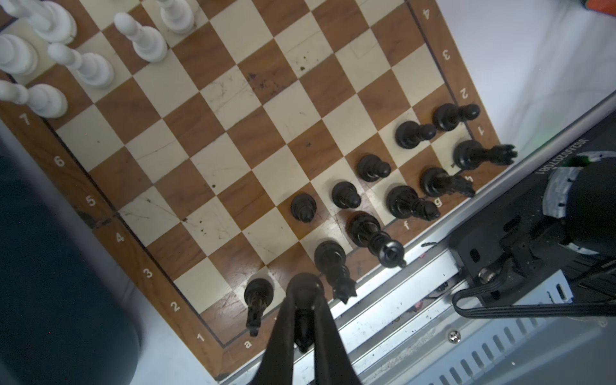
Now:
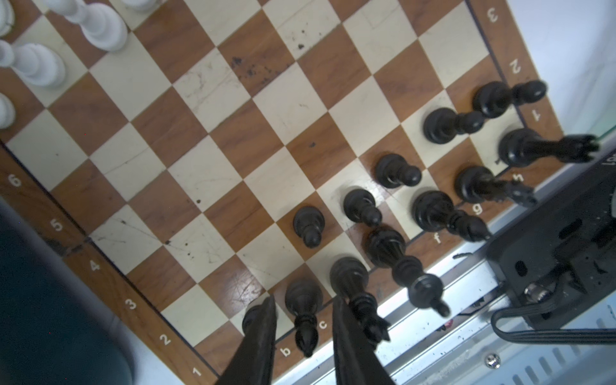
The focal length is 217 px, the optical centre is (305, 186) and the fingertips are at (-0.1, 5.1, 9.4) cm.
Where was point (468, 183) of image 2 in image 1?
[429, 180]
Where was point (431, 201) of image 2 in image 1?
[400, 192]
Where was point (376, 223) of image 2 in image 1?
[356, 205]
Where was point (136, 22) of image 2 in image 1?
[174, 42]
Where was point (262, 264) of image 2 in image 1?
[263, 241]
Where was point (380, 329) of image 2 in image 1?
[349, 287]
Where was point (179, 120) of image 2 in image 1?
[202, 119]
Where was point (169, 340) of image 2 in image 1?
[178, 307]
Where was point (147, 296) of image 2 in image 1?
[162, 266]
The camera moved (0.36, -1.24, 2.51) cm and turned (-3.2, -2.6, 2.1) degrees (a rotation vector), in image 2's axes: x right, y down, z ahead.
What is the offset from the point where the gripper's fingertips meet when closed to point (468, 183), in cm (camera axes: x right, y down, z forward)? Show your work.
Match in image 1: (429, 180)
Lens distortion: small
With the camera's turn undone = (429, 180) rotated by (3.2, 2.6, -2.1) degrees = (442, 163)
Disparity in x = 442 - 468 = -26 px
Pixels from centre = 442 - 305 = 137 px
Depth = (focal length · move right - pixels from centre · move ahead) / disparity = (217 · 0.36 - 137 · 2.51) / (-26) = (78.12 - 343.87) / (-26) = -265.75 / (-26) = 10.2 cm
Right of the camera = (x - centre x) · depth / focal length = (468 - 305) · 10.2 / 217 = 7.7 cm
Down from the camera = (y - centre y) · depth / focal length = (183 - 186) · 10.2 / 217 = -0.1 cm
From the fingertips = (right, down, depth) - fingertips = (7.7, -0.1, 10.2) - (-0.1, 5.1, 9.4) = (7.8, -5.2, 0.8) cm
Is that point where the fingertips would close? no
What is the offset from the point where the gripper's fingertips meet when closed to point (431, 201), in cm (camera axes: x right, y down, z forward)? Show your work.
Match in image 1: (400, 192)
Lens distortion: small
With the camera's turn undone = (400, 192) rotated by (3.2, 2.6, -2.1) degrees = (412, 176)
Disparity in y = 176 - 201 = -25 px
Pixels from centre = 176 - 186 = -10 px
Depth = (focal length · move down - pixels from centre · move ahead) / disparity = (217 · (-1.24) - (-10) · 2.51) / (-25) = (-269.08 - (-25.1)) / (-25) = -243.98 / (-25) = 9.8 cm
Right of the camera = (x - centre x) · depth / focal length = (431 - 305) · 9.8 / 217 = 5.7 cm
Down from the camera = (y - centre y) · depth / focal length = (201 - 186) · 9.8 / 217 = 0.7 cm
From the fingertips = (right, down, depth) - fingertips = (5.7, 0.7, 9.8) - (-0.1, 5.1, 9.4) = (5.8, -4.4, 0.4) cm
Is that point where the fingertips would close? no
